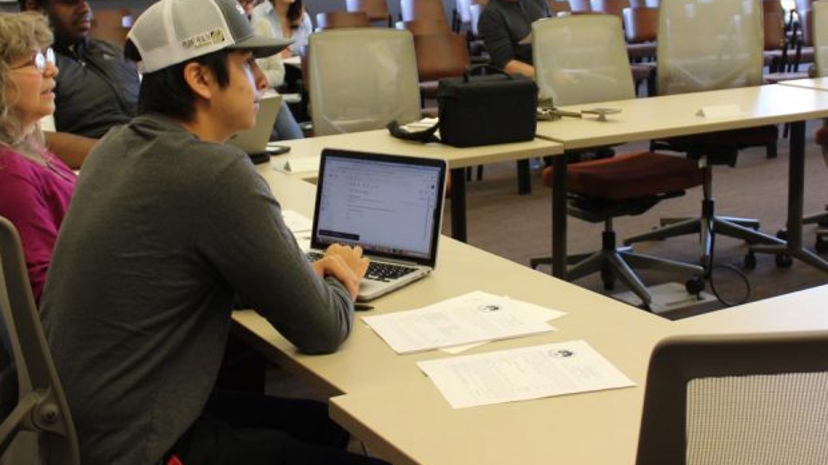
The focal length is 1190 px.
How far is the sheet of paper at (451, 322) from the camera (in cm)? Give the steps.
Opposite edges: (390, 348), (562, 312)
True span ≈ 31.3 cm
Span in pixels = √((562 − 390)² + (348 − 312)²) = 176 px
Distance = focal length × true span ÷ span in pixels = 1190 × 31.3 ÷ 176 = 211.6 cm
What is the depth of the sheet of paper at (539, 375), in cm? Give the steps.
Opposite edges: (418, 364), (634, 384)
True span ≈ 33.9 cm
Span in pixels = √((634 − 418)² + (384 − 364)²) = 217 px
Distance = focal length × true span ÷ span in pixels = 1190 × 33.9 ÷ 217 = 185.9 cm
